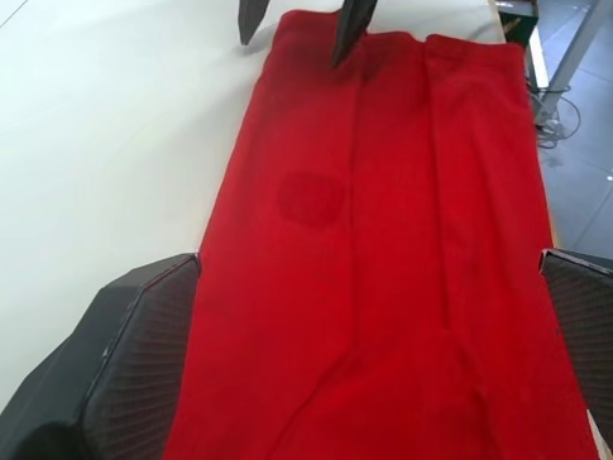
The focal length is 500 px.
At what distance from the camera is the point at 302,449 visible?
0.183m

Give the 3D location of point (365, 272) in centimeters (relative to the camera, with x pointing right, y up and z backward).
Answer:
(2.8, -2.0, -23.4)

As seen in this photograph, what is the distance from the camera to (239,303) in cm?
22.0

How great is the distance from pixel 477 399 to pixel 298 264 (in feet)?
0.315

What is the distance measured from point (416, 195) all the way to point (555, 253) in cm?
17.0

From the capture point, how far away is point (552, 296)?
0.097 meters

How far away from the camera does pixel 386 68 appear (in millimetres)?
328

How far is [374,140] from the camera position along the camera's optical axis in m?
0.288

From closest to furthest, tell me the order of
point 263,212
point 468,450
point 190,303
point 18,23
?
point 190,303
point 468,450
point 263,212
point 18,23

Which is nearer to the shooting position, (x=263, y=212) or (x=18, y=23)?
(x=263, y=212)

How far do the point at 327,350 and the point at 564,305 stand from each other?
0.127m

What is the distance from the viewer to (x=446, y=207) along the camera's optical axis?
0.254m

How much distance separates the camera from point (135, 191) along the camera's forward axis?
0.270 m

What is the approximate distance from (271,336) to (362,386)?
43 mm

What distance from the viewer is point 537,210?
10.15 inches

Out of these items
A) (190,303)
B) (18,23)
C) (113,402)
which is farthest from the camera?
(18,23)

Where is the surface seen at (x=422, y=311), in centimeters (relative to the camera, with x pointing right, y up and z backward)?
(5.2, -3.6, -22.0)

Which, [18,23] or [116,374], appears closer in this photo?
[116,374]

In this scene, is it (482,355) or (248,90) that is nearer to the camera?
(482,355)

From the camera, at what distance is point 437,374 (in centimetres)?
20.1

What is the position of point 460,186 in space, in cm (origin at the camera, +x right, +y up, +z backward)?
(8.2, 2.3, -26.3)

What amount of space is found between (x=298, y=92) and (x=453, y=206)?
0.120 metres

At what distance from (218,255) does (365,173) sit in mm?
93
